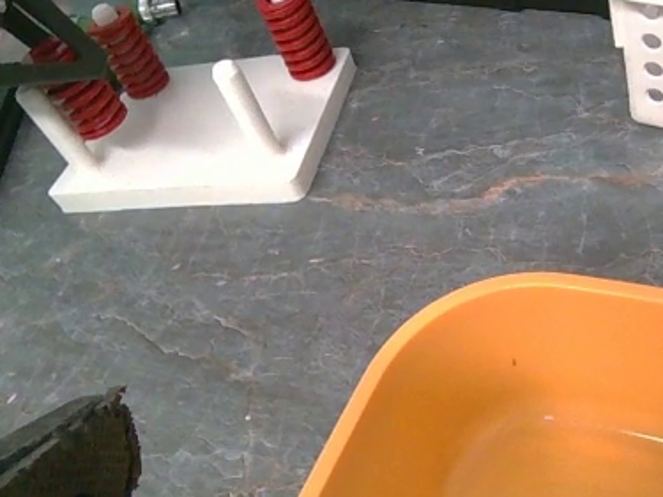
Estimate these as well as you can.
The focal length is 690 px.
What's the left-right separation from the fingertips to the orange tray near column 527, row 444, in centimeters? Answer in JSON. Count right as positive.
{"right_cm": 2.9}
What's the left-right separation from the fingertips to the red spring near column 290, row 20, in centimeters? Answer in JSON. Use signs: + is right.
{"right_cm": -8.5}
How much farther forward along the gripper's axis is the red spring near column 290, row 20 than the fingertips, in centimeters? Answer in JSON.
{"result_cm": 30.5}
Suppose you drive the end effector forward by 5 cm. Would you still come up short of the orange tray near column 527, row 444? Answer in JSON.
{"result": true}
